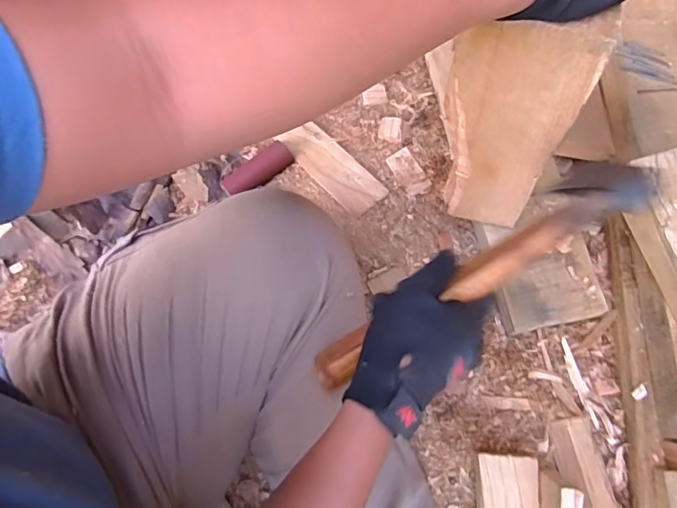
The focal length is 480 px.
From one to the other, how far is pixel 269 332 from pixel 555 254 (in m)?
0.363

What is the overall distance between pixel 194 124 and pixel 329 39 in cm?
8.7

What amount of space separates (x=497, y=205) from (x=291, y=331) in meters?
0.275

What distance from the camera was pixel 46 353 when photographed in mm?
466

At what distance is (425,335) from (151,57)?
0.827 ft

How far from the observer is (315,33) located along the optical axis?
10.37 inches

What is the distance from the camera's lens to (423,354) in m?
0.358

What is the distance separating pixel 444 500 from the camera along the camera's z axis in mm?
538

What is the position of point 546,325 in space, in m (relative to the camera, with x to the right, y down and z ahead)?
(0.254, 0.087, 0.569)

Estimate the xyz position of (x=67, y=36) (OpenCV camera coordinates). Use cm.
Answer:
(-12.0, -9.7, 22.5)

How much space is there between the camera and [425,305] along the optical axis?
0.374 m

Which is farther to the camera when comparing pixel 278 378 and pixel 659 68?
pixel 659 68

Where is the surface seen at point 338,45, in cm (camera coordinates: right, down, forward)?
(0.0, -11.7, 27.1)

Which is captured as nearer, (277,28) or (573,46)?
(277,28)

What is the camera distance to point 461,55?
0.396 metres

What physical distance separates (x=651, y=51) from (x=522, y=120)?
0.997 feet

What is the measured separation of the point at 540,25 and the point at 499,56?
4.0cm

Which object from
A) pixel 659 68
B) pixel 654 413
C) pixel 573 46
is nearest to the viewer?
pixel 573 46

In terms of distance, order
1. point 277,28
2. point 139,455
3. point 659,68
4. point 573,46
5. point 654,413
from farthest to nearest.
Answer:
1. point 659,68
2. point 654,413
3. point 139,455
4. point 573,46
5. point 277,28

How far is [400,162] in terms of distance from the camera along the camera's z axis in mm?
680

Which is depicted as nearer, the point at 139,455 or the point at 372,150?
the point at 139,455

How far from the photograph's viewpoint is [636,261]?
554mm

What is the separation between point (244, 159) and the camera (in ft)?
2.322
